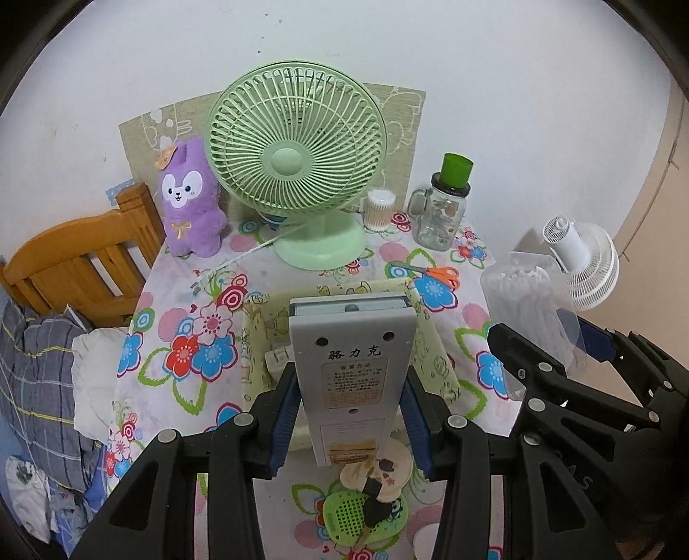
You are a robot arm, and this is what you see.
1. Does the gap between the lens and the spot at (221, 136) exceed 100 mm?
Yes
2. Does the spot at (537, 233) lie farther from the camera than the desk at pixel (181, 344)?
Yes
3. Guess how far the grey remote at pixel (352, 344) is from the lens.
8.9 cm or so.
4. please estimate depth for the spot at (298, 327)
Close to 8.4 cm.
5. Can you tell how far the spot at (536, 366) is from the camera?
I'd estimate 9.2 cm.
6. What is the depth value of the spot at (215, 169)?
27.5 cm, roughly.
